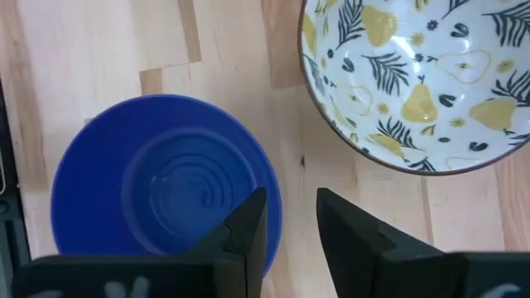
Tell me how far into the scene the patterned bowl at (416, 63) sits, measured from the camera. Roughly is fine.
Approximately 6 in.
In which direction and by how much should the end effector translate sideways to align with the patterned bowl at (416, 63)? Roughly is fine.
3 in right to line up with the patterned bowl at (416, 63).
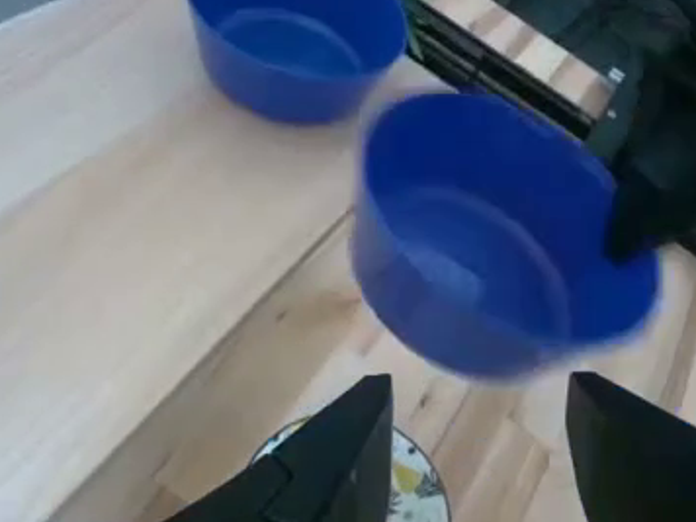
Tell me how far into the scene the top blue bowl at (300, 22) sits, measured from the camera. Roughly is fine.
Approximately 15 in.
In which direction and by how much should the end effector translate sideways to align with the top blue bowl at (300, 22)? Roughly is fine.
3 in left to line up with the top blue bowl at (300, 22).
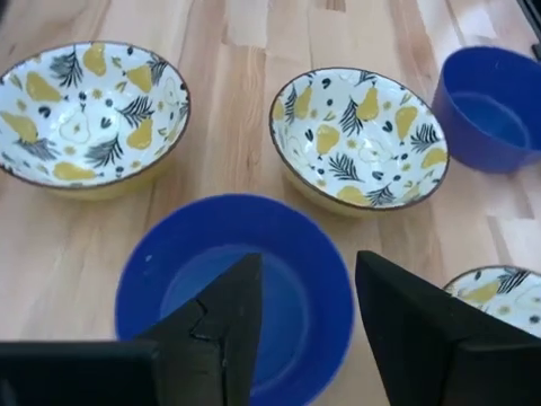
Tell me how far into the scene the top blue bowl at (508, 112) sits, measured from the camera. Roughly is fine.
Approximately 14 in.
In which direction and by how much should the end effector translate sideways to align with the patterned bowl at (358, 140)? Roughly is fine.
2 in right to line up with the patterned bowl at (358, 140).
